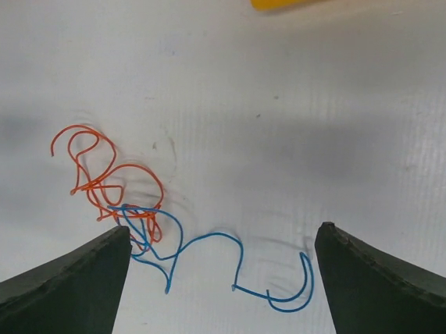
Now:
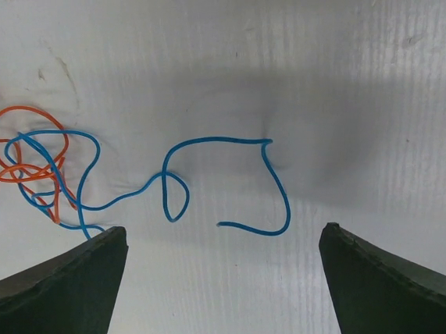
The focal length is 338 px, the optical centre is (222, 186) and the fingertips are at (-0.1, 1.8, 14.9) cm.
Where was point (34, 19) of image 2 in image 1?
[161, 111]
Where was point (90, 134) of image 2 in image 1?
[179, 194]
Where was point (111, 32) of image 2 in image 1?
[210, 128]
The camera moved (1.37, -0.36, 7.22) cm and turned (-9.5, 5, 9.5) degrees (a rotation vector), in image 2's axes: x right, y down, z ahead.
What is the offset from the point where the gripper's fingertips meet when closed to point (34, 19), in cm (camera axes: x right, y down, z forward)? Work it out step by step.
Same point in image 1: (161, 111)
Lens distortion: small
Without the rotation = (161, 111) rotated by (9.5, -5, -9.5) degrees = (109, 62)
Parallax in x = 109 − 34 = 75 px
Pixels from centre = 109 − 222 = -113 px
Depth = (focal length × move right − pixels from centre × move ahead) ÷ parallax = (338 × 1.37 − (-113) × 7.22) ÷ 75 = (463.06 − (-815.86)) ÷ 75 = 1278.92 ÷ 75 = 17.1 cm
Right of the camera = (x − centre x) × depth ÷ focal length = (34 − 222) × 17.1 ÷ 338 = -9.5 cm
Down from the camera = (y − centre y) × depth ÷ focal length = (19 − 186) × 17.1 ÷ 338 = -8.4 cm
From the fingertips = (right, down, depth) − fingertips = (-9.5, -8.4, 17.1) − (-0.1, 1.8, 14.9) = (-9.4, -10.2, 2.2) cm
Is that point where the fingertips would close? no
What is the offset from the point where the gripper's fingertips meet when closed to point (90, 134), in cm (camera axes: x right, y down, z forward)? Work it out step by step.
Same point in image 1: (179, 194)
Lens distortion: small
Without the rotation = (179, 194) rotated by (9.5, -5, -9.5) degrees = (145, 147)
Parallax in x = 145 − 90 = 55 px
Pixels from centre = 145 − 222 = -77 px
Depth = (focal length × move right − pixels from centre × move ahead) ÷ parallax = (338 × 1.37 − (-77) × 7.22) ÷ 55 = (463.06 − (-555.94)) ÷ 55 = 1019 ÷ 55 = 18.5 cm
Right of the camera = (x − centre x) × depth ÷ focal length = (90 − 222) × 18.5 ÷ 338 = -7.2 cm
Down from the camera = (y − centre y) × depth ÷ focal length = (134 − 186) × 18.5 ÷ 338 = -2.8 cm
From the fingertips = (right, down, depth) − fingertips = (-7.2, -2.8, 18.5) − (-0.1, 1.8, 14.9) = (-7.1, -4.6, 3.6) cm
Is that point where the fingertips would close? no
